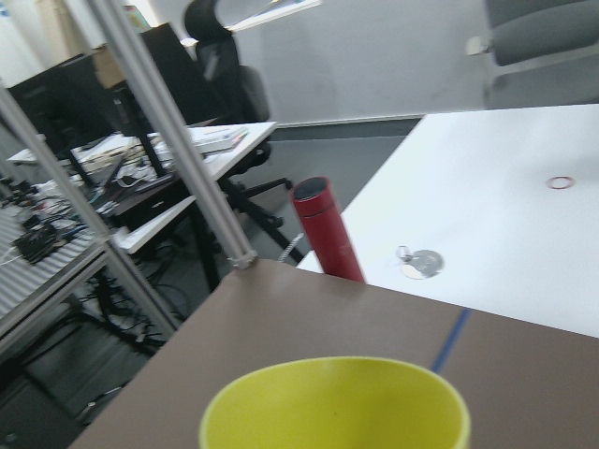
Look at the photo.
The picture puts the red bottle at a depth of 61.7 cm.
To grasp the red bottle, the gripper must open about 5.7 cm.
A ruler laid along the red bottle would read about 15.9 cm.
